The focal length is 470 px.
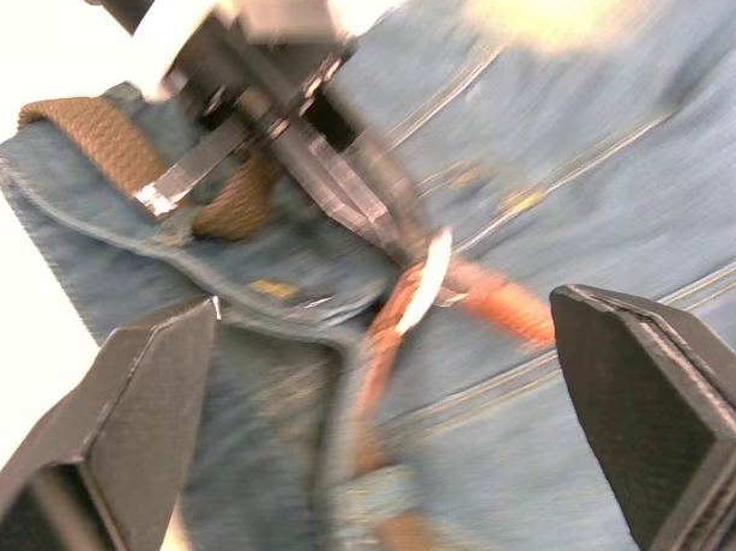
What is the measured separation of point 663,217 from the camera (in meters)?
0.219

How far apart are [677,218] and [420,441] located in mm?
160

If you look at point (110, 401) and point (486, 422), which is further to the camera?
point (486, 422)

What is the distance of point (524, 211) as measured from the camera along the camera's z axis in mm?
226

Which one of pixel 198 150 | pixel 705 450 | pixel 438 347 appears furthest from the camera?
pixel 438 347

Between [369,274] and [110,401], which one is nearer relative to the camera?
[110,401]

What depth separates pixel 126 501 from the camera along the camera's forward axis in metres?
0.065

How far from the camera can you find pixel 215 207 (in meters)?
0.184

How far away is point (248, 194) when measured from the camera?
0.613 feet

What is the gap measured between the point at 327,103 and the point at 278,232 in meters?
0.061

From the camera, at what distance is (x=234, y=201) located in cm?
18.5

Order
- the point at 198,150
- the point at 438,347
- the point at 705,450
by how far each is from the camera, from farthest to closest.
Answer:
the point at 438,347, the point at 198,150, the point at 705,450

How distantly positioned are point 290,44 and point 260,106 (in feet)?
0.066

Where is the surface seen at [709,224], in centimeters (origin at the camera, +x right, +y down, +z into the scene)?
(15.9, -2.4, 21.6)

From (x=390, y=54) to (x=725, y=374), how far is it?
261 millimetres

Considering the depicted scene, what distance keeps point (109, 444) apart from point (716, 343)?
8.7cm

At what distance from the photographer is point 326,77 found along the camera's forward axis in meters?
0.141

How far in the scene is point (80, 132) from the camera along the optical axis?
17.8 centimetres

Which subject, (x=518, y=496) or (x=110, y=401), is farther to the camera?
(x=518, y=496)

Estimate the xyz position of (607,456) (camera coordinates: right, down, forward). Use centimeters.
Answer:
(4.1, 3.1, 8.0)

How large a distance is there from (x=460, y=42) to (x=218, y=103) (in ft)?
0.625

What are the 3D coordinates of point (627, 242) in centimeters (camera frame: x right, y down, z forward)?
(12.0, -1.5, 21.5)

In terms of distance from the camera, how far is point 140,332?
75 millimetres
